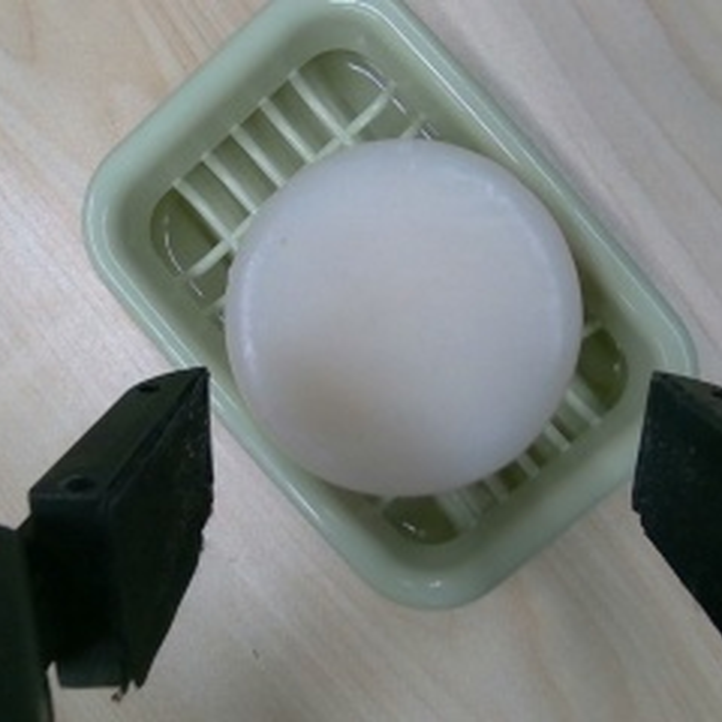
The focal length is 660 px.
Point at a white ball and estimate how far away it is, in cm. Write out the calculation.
Location: (401, 311)
Endpoints: (227, 318), (579, 318)
Apparent span = 579 - 227 = 352 px
Actual span ~ 6.4 cm
Distance from the camera = focal length * actual span / apparent span = 660 * 6.4 / 352 = 12.0 cm
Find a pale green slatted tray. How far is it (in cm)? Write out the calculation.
Location: (335, 76)
Endpoints: (194, 76), (577, 512)
Apparent span = sqrt((577 - 194)**2 + (512 - 76)**2) = 580 px
Actual span ~ 11.9 cm
Distance from the camera = focal length * actual span / apparent span = 660 * 11.9 / 580 = 13.5 cm
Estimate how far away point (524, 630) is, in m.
0.169
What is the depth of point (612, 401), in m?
0.158
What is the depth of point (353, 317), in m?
0.118
